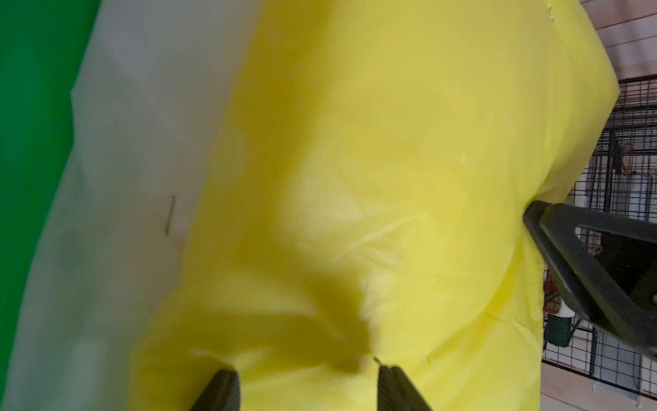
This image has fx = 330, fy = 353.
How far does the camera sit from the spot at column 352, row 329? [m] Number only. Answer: 0.113
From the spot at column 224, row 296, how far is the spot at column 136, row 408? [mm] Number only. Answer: 32
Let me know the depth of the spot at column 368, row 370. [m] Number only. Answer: 0.118
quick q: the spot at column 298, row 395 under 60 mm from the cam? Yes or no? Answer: No
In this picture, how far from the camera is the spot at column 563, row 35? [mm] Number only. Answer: 155
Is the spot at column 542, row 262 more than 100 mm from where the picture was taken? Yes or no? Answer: Yes
